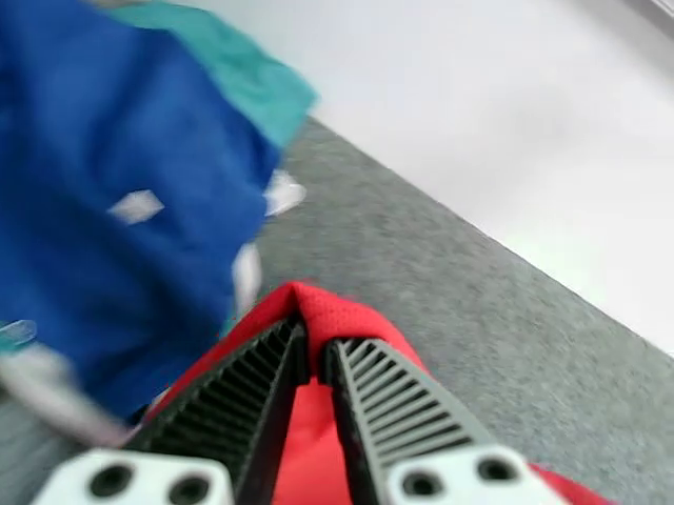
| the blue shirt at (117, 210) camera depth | 25.6 cm |
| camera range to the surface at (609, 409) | 46.2 cm |
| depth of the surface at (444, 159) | 52.2 cm |
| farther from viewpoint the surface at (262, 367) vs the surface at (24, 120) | the surface at (24, 120) |
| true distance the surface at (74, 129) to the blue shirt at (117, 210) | 4.8 cm |
